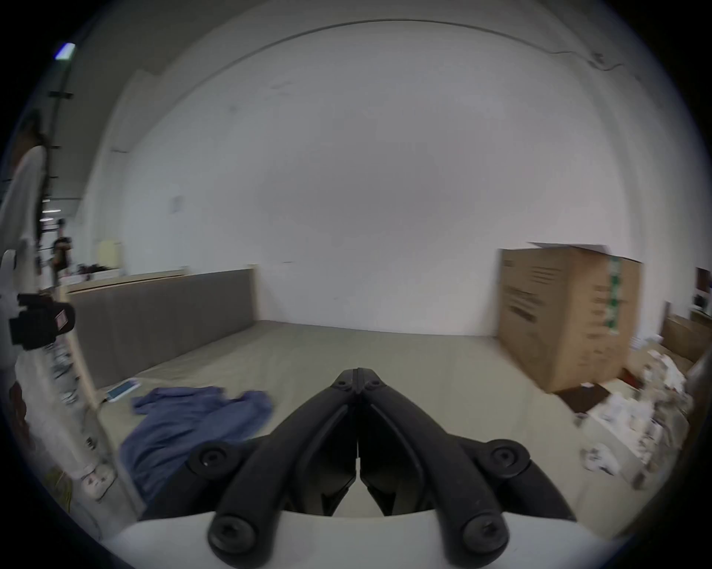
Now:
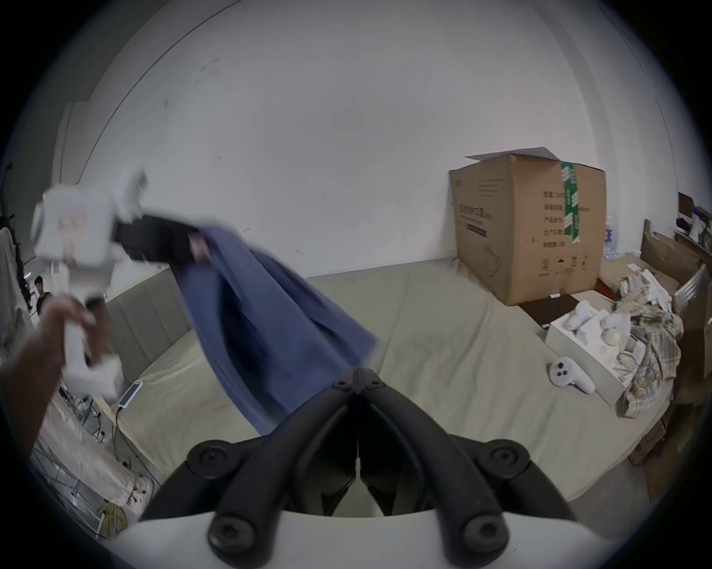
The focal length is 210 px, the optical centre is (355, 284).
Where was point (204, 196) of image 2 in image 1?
[253, 216]
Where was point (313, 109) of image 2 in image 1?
[383, 161]
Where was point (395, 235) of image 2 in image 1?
[438, 305]
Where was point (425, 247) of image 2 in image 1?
[465, 322]
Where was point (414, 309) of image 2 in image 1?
[457, 388]
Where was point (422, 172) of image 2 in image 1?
[477, 246]
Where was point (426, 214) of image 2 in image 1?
[472, 289]
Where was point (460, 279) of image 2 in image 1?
[499, 361]
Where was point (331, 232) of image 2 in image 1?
[375, 289]
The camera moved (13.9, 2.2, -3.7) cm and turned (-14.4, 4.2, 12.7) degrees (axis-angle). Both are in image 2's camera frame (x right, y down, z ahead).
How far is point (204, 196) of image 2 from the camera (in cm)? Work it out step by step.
Match in image 1: (253, 216)
Lens distortion: too large to triangulate
Estimated depth ~ 115.4 cm
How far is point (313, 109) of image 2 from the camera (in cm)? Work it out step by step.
Match in image 1: (383, 161)
Lens distortion: too large to triangulate
Estimated depth ~ 90.4 cm
